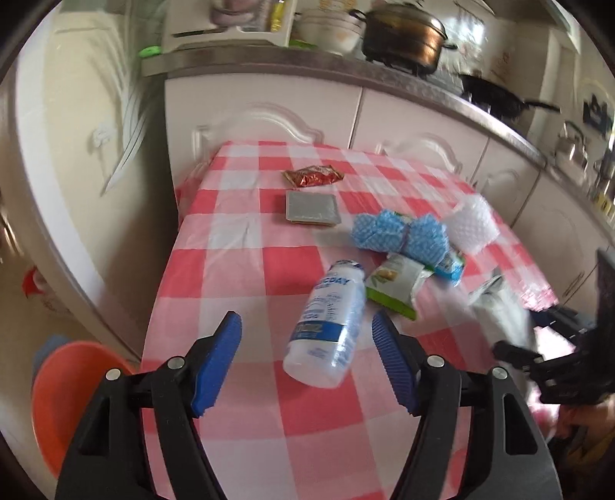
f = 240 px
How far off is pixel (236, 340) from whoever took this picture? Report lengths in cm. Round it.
I'd say 11 centimeters.

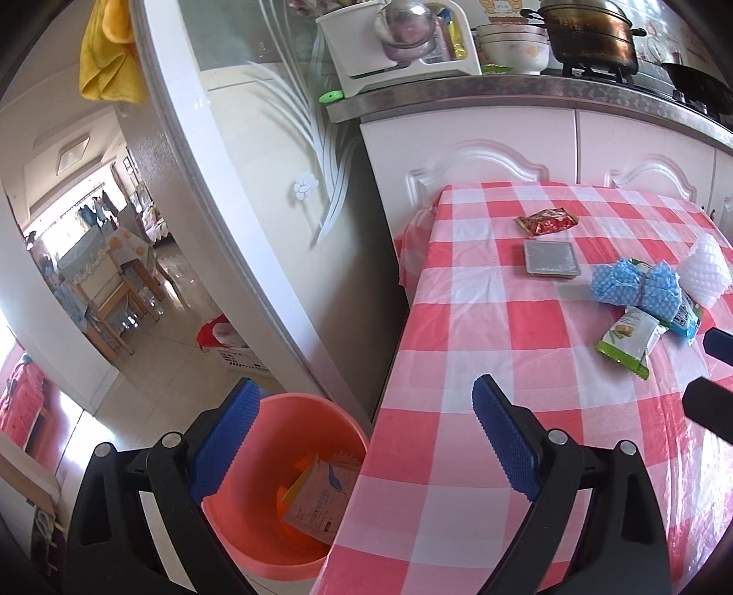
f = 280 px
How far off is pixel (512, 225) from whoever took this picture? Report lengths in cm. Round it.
I'd say 33 centimeters.

